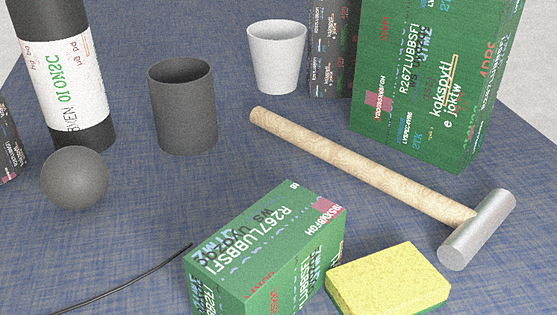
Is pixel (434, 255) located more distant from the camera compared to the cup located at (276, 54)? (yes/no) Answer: no
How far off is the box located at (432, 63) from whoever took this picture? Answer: 493 mm
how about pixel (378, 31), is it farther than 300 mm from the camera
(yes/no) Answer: yes
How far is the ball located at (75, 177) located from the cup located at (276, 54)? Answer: 325 mm
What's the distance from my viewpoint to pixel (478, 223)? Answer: 434 mm
